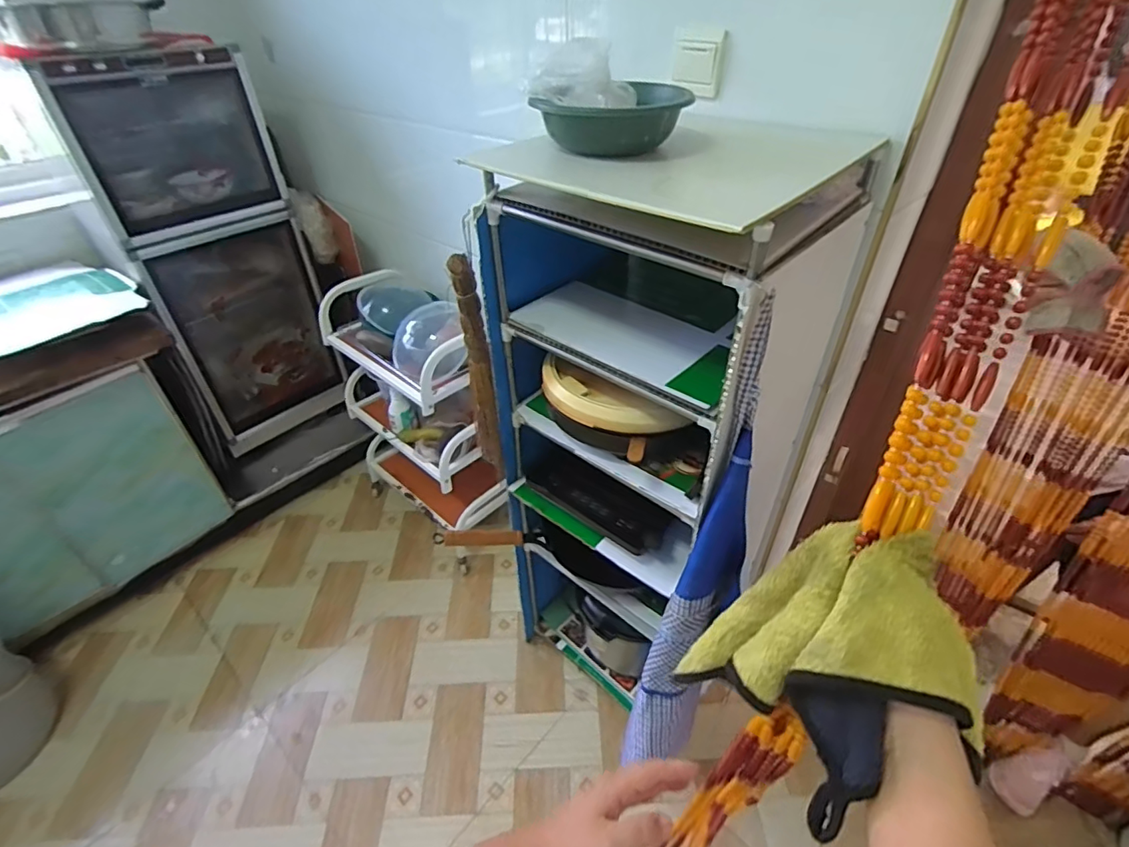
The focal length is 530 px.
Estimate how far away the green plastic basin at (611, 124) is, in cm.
72.9
